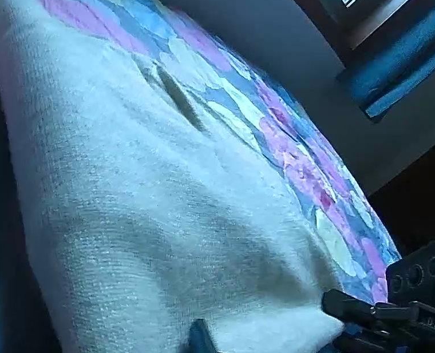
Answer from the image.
As for the cream folded garment located at (143, 202) and point (143, 338), the farther away is the cream folded garment located at (143, 202).
In this image, the depth of point (406, 314) is roughly 209 millimeters.
Weighing point (175, 10) against point (286, 297) for camera distance, the nearer is point (286, 297).
Point (423, 284) lies at roughly 277 millimeters from the camera.
